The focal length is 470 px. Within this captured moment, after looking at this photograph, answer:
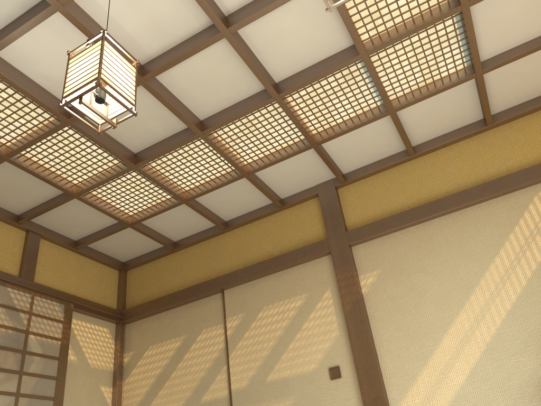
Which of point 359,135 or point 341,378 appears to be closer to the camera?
point 341,378

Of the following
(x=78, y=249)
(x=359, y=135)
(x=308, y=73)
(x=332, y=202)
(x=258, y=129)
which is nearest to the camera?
(x=308, y=73)

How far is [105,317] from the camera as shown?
5239 millimetres

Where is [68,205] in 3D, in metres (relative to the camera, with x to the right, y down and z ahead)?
(-2.01, 0.03, 4.66)

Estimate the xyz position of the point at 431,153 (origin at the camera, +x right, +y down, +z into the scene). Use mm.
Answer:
(1546, -473, 4488)

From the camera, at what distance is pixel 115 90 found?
2.03 m

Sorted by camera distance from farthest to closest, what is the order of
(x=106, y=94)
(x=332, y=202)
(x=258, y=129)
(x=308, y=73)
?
(x=332, y=202) → (x=258, y=129) → (x=308, y=73) → (x=106, y=94)

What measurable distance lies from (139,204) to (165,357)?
1661mm

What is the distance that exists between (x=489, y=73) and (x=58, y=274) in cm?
457

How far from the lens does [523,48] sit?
3.58 m

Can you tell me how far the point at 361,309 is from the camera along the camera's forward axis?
4095 mm

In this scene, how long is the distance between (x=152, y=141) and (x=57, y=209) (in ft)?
4.60

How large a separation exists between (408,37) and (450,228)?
5.56ft

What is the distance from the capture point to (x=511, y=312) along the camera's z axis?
11.8 ft

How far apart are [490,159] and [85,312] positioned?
14.2ft

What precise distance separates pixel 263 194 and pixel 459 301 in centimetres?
207

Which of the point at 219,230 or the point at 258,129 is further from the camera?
the point at 219,230

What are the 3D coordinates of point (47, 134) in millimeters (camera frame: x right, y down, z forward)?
(-1747, -536, 3668)

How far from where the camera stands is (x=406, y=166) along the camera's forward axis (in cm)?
456

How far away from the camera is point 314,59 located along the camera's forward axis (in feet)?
11.6

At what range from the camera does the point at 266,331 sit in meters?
4.54

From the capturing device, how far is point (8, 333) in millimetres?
4124

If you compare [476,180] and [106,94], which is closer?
[106,94]
